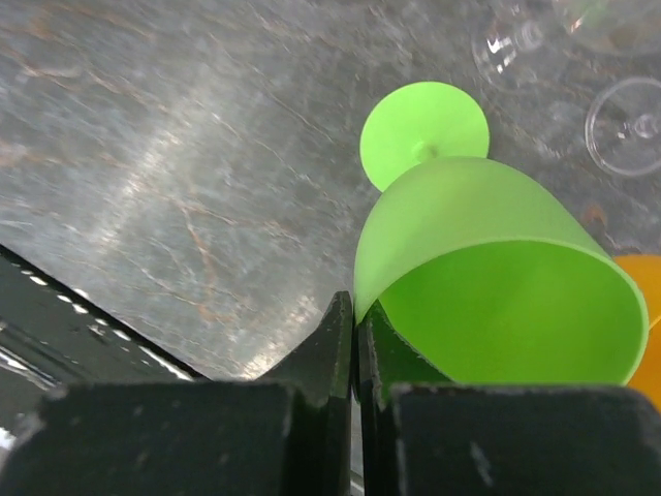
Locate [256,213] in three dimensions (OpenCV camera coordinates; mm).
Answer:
(-50, -24, 310)

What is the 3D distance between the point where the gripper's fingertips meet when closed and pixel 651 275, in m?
0.125

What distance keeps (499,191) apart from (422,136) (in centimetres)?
13.2

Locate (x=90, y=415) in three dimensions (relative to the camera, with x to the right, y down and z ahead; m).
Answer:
(-0.018, 0.013, 0.034)

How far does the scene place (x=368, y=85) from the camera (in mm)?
292

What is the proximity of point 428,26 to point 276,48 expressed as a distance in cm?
9.9

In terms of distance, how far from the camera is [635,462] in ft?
0.097

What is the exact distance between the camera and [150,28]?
0.946ft

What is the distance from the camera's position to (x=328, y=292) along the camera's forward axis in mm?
320

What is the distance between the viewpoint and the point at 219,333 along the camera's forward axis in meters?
0.327

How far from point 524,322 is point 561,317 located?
1.4 centimetres

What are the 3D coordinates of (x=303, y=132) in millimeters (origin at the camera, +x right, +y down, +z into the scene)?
(-18, -76, 299)

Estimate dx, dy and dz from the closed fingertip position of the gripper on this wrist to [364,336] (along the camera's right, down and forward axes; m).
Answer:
(-0.001, 0.003, -0.045)

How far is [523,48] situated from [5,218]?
363 millimetres

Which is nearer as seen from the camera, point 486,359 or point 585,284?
point 585,284

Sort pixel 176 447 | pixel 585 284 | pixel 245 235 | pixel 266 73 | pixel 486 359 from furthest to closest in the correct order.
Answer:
1. pixel 245 235
2. pixel 266 73
3. pixel 486 359
4. pixel 585 284
5. pixel 176 447

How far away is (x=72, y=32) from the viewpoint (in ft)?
0.951

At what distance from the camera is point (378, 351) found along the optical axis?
0.092m

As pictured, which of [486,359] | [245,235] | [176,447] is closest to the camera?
[176,447]

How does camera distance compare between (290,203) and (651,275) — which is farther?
(290,203)

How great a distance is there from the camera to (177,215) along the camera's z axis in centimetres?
31.1

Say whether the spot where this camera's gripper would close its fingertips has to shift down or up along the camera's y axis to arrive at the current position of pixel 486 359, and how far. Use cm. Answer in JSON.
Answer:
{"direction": "down", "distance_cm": 2.4}

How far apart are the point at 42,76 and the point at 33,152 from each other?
0.159 feet

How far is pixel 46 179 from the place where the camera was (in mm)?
308

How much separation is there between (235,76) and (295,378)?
0.844 feet

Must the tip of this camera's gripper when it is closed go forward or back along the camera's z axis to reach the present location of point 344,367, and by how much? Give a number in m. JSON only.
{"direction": "back", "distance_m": 0.063}

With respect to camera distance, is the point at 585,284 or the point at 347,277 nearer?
the point at 585,284
